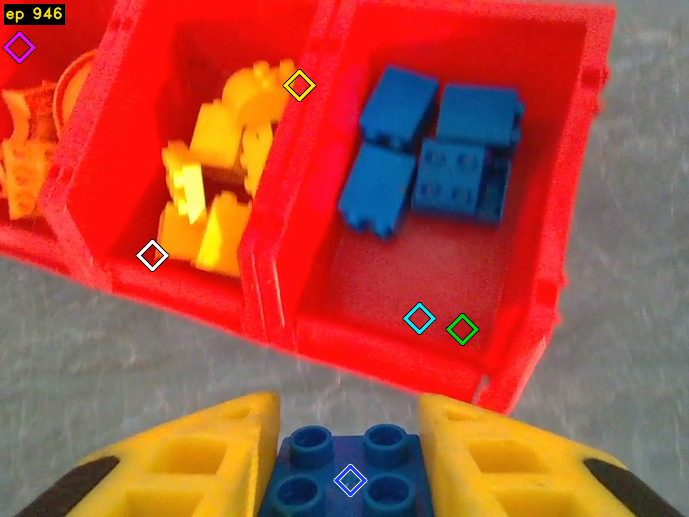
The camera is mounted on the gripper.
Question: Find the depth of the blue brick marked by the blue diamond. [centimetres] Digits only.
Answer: 8.1

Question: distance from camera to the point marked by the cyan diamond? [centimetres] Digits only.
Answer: 23.8

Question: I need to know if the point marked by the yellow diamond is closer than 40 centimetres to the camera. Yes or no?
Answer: Yes.

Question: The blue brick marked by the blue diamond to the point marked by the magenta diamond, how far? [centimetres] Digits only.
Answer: 35.0

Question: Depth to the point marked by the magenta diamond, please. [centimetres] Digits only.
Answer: 28.1

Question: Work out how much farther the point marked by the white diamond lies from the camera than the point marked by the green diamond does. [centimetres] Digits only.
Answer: 4.5

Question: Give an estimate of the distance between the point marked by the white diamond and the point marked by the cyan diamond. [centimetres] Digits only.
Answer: 17.8

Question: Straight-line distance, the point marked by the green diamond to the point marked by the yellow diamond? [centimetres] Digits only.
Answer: 15.1

